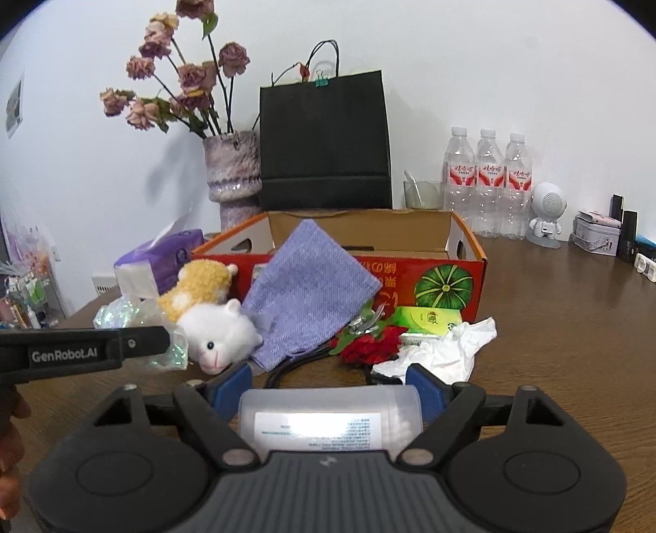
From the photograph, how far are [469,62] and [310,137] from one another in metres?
0.391

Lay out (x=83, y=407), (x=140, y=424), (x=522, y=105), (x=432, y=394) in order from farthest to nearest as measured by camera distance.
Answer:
(x=522, y=105), (x=83, y=407), (x=432, y=394), (x=140, y=424)

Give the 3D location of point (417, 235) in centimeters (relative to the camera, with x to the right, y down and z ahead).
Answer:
(14.9, -10.1, 48.7)

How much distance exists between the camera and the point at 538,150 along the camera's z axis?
1.612ft

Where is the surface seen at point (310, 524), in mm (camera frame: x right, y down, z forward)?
(-3, 36, 38)

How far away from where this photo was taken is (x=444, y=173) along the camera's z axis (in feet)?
1.864

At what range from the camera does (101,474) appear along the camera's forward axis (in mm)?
39

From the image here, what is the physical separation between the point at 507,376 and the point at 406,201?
45.3cm

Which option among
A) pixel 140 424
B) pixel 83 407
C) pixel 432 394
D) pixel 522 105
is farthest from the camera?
pixel 522 105

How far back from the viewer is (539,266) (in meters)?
0.424

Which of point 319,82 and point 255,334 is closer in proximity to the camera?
point 255,334

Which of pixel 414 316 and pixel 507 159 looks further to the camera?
pixel 507 159

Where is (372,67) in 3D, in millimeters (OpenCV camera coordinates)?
(94, -492, 515)

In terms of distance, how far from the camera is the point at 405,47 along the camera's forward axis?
1.554 ft

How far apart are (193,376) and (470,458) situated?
256 millimetres

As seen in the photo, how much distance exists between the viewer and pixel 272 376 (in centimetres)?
24.2

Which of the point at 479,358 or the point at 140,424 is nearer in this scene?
the point at 140,424

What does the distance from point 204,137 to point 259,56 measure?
24.8cm

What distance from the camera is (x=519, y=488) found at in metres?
0.040

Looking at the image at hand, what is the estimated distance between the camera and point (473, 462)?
5.0 centimetres

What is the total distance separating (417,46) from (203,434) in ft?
2.381

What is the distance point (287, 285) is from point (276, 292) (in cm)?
1.3

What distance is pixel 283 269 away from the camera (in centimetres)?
29.5
